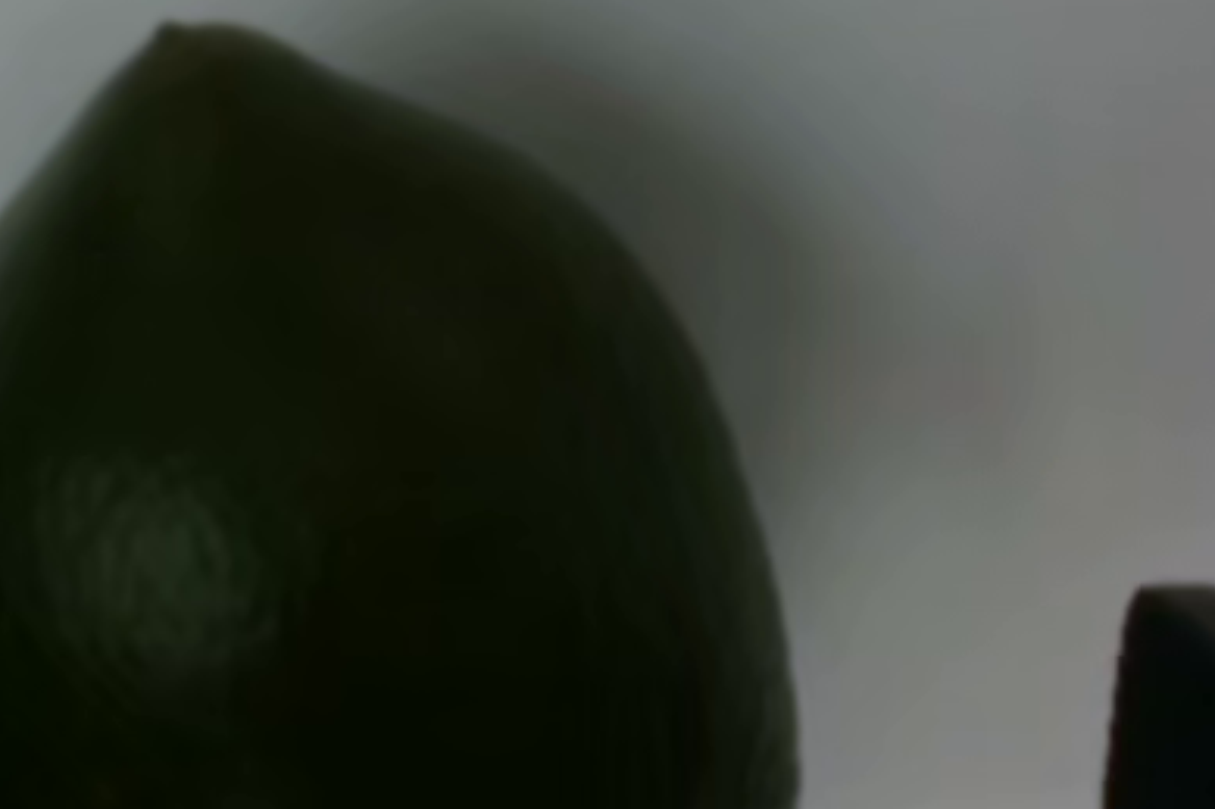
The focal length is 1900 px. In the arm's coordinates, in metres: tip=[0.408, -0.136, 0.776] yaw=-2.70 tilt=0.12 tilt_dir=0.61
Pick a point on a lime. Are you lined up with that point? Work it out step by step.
Lime: pixel (342, 523)
Spot straight below the gripper: (386, 681)
Gap right in the picture ≈ -0.002 m
Gap up in the picture ≈ 0.019 m
Picture right, in the arm's axes = (cos(yaw), sin(yaw)) = (cos(-2.70), sin(-2.70)) = (-0.904, -0.427)
Picture up, in the arm's axes = (-sin(yaw), cos(yaw)) = (0.427, -0.904)
Move = gap right × picture right + gap up × picture up = -0.002 × (-0.904, -0.427) + 0.019 × (0.427, -0.904) = (0.010, -0.016) m
New position = tip + move = (0.408, -0.136) + (0.010, -0.016) = (0.418, -0.152) m
Distance to move = √(0.010² + (-0.016)²) = 0.019 m
Lined up (within 0.02 m)? 0.019 < 0.02, so yes
